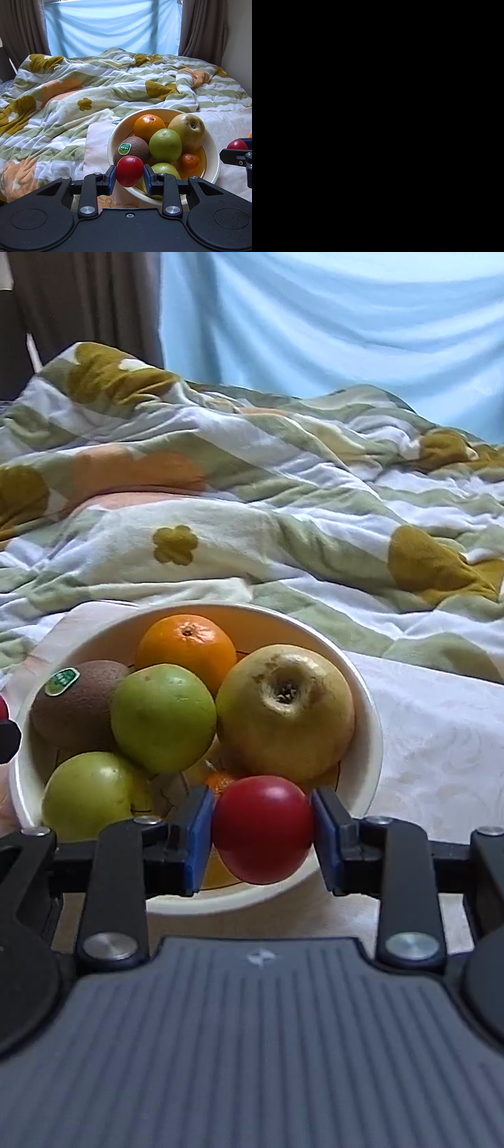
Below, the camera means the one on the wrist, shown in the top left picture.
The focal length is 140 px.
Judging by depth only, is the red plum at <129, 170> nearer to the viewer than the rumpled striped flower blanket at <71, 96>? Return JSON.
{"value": true}
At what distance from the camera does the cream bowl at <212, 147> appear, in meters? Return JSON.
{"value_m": 0.227}
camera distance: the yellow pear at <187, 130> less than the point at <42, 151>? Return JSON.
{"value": true}
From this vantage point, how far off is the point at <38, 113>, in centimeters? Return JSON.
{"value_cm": 66.0}
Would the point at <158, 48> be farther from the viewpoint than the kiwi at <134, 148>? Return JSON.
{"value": true}
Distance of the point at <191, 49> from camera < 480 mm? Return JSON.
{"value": false}
